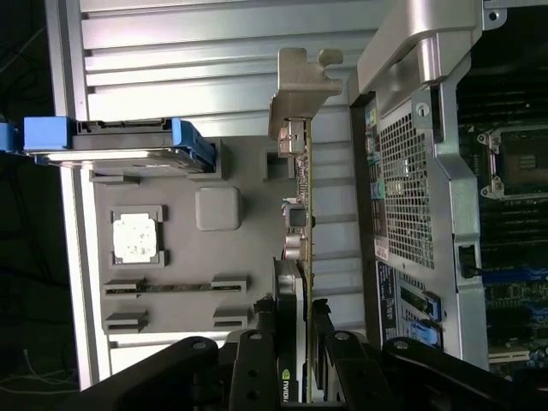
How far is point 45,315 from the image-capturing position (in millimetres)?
1207

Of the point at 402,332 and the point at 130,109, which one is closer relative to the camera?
the point at 402,332

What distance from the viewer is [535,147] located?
346mm

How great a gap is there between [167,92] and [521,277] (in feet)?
1.39

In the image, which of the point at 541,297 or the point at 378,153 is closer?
the point at 378,153

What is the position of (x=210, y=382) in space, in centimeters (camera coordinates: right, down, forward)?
(-1.8, 5.0, 9.7)

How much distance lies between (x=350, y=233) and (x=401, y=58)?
0.19 m

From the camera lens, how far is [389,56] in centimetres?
23.7

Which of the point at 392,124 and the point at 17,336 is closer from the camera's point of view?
the point at 392,124

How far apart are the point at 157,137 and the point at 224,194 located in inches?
2.15

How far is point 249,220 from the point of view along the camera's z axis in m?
0.36

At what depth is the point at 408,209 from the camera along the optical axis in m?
0.26

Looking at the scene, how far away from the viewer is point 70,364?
121.8 cm

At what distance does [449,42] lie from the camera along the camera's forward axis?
0.20 metres

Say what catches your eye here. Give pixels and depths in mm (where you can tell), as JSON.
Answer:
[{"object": "gpu", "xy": [306, 214]}, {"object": "chip", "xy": [137, 237], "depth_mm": 344}, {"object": "stepped silver metal bracket", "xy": [300, 94]}, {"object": "drive", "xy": [119, 145], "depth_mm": 210}, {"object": "tray", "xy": [248, 248], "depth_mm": 362}]

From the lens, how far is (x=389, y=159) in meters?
0.29

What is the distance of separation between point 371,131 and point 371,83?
5.6cm

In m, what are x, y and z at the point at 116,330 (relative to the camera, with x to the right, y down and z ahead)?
(-0.158, 0.122, 0.338)
